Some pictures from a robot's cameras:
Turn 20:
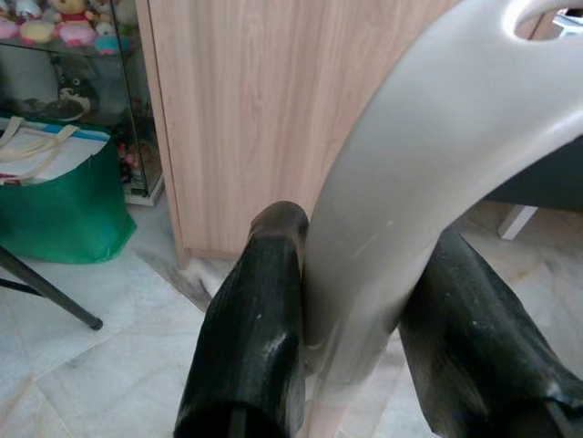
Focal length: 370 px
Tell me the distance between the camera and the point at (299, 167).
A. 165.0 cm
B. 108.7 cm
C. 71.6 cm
C.
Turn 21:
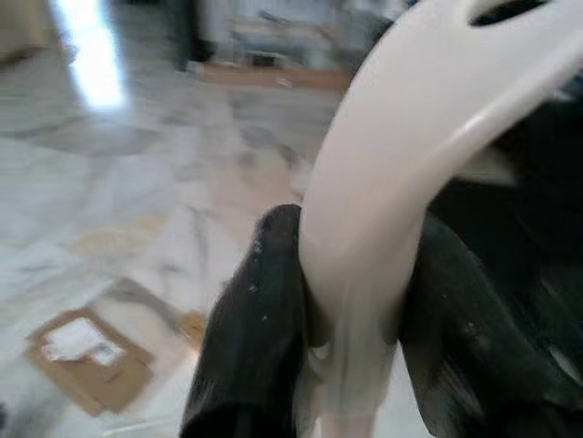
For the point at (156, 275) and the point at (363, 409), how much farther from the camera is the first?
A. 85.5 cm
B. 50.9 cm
A.
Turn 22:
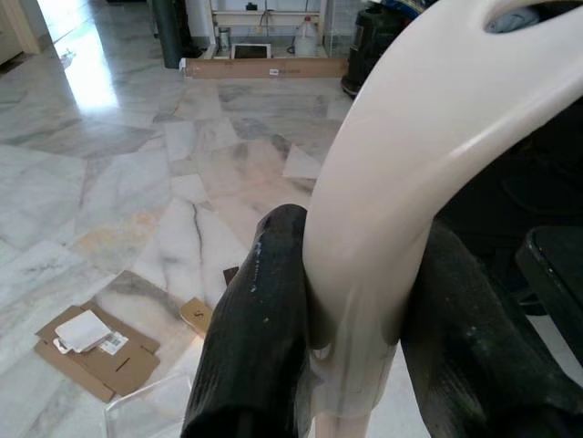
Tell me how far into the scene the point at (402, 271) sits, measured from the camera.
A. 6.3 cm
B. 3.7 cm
A.
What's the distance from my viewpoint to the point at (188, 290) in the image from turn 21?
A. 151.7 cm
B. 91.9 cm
B.
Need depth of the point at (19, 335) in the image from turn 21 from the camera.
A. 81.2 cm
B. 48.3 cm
A.
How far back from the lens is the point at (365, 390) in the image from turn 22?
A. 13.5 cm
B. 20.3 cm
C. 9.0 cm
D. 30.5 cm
C.
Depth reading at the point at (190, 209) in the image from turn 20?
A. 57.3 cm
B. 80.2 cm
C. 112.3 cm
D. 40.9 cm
B.
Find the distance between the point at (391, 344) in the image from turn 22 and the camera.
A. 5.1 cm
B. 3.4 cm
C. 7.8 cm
C.
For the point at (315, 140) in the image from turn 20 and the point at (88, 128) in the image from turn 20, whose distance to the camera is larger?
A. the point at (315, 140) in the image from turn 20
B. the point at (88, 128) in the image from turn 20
B.
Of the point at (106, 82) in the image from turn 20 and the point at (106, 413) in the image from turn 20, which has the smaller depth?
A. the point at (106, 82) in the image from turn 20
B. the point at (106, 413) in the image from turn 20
B.
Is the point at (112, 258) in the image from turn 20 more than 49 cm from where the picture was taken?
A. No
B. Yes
B.
